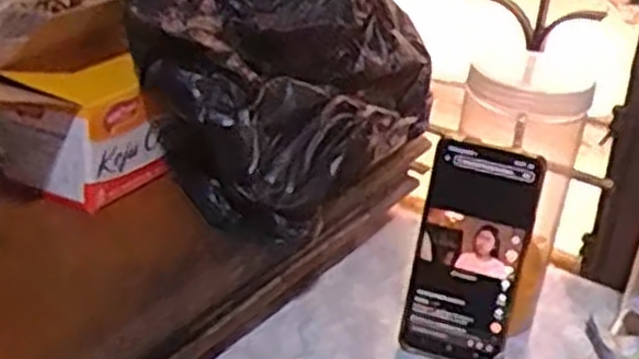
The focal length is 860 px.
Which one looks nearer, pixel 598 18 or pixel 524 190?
pixel 524 190

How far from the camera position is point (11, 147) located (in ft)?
2.167

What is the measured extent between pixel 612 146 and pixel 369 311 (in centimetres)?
29.3

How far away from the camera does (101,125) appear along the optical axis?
0.629 m

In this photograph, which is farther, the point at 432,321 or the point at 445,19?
the point at 445,19

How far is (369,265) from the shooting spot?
75.5 cm

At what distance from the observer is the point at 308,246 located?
2.171 ft

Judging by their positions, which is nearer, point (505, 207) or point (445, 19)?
point (505, 207)

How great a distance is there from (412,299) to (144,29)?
0.892ft

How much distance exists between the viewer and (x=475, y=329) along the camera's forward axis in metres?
0.626

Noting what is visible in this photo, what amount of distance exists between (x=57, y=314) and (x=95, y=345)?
4.0 cm

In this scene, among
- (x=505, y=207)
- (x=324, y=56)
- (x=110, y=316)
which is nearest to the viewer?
(x=110, y=316)

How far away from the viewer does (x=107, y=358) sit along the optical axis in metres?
0.509

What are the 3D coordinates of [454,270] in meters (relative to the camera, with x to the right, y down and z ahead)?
(0.097, 0.066, 0.620)

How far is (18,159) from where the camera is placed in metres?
0.658

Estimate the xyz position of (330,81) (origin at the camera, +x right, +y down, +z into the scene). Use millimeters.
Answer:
(10, -85, 746)

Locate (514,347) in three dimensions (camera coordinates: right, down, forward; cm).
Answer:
(15.3, 13.2, 67.4)

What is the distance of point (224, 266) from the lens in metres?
0.592

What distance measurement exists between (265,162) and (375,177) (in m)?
0.152

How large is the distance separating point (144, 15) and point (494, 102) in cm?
25.5

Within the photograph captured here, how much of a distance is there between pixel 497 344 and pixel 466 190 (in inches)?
4.63

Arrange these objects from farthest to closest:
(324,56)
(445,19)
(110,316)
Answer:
1. (445,19)
2. (324,56)
3. (110,316)

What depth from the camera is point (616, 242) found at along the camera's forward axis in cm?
75.8
